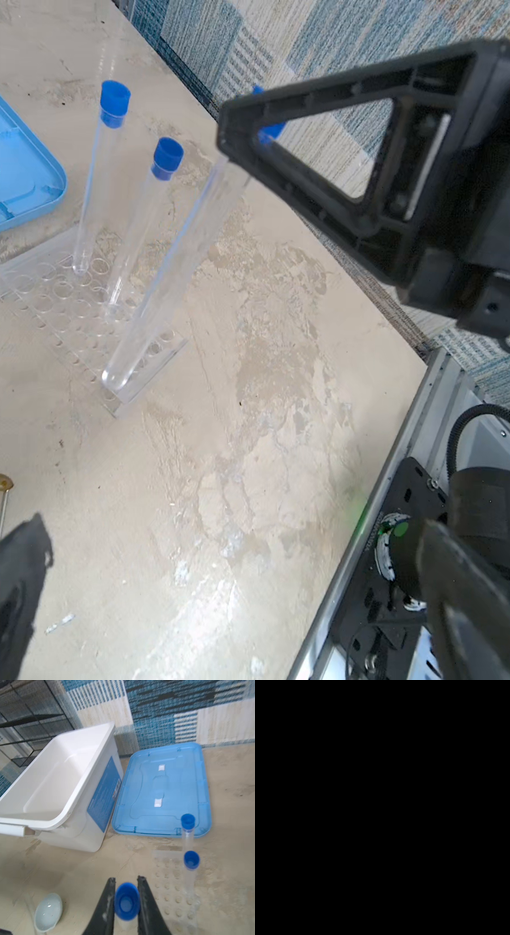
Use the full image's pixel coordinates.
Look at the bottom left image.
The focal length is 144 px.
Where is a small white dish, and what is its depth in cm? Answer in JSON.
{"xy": [48, 911], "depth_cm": 32.1}
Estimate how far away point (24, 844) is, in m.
0.486
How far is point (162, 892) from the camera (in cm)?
28.0
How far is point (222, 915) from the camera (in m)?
0.236
